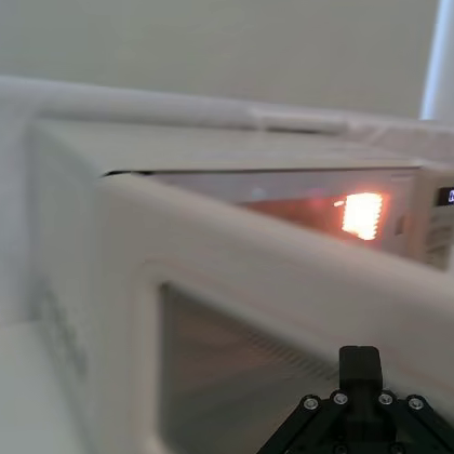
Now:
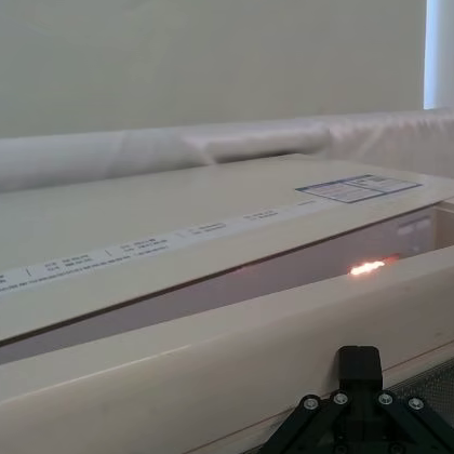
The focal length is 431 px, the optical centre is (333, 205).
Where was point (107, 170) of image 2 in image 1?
[197, 121]
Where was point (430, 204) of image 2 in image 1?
[414, 167]
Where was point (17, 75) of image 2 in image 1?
[138, 46]
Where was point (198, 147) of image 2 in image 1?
[257, 117]
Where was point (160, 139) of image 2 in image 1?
[232, 107]
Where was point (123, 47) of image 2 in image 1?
[208, 37]
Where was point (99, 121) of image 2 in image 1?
[183, 88]
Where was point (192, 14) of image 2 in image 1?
[259, 20]
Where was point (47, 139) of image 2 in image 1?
[162, 93]
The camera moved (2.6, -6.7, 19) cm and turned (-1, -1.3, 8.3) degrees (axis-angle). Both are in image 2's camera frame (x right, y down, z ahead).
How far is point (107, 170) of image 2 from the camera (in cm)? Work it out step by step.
In image 1: (197, 121)
Lens distortion: small
With the camera's turn undone = (197, 121) rotated by (1, 1.3, -8.3) degrees = (196, 134)
Disparity in x = 196 - 107 = 89 px
Pixels from centre = 196 - 333 = -137 px
Depth = (focal length * move right - pixels from centre * move ahead) / disparity = (431 * 2.6 - (-137) * 19) / 89 = (1120.6 - (-2603)) / 89 = 3723.6 / 89 = 41.8 cm
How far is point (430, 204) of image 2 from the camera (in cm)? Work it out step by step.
In image 1: (414, 167)
Lens distortion: small
With the camera's turn undone = (414, 167) rotated by (1, 1.3, -8.3) degrees = (417, 147)
Disparity in y = 147 - 204 = -57 px
Pixels from centre = 147 - 205 = -58 px
Depth = (focal length * move down - pixels from centre * move ahead) / disparity = (431 * (-6.7) - (-58) * 19) / (-57) = (-2887.7 - (-1102)) / (-57) = -1785.7 / (-57) = 31.3 cm
